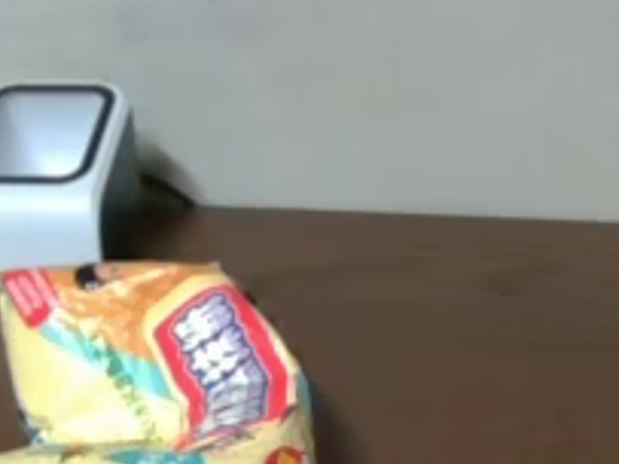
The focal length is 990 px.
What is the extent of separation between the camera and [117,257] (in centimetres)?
54.1

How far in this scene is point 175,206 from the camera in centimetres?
64.1

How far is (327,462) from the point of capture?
15.42 inches

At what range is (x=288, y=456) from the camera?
0.298m

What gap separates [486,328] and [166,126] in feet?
0.818

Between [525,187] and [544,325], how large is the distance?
0.441 feet

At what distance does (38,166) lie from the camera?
53.1 cm

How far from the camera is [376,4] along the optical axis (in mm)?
568

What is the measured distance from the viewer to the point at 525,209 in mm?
600

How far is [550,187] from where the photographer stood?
0.591 metres

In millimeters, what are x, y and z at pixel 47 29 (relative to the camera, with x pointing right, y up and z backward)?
(-151, 116, -612)

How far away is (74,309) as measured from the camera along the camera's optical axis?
38.5cm

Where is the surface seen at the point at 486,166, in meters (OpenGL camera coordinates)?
(0.107, 0.038, -0.594)

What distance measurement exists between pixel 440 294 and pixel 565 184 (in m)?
0.126

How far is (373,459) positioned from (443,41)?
271 mm

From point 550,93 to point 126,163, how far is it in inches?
9.46

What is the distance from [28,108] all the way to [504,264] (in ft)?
0.891

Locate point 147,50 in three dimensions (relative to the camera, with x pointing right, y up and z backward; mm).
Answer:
(-92, 104, -605)
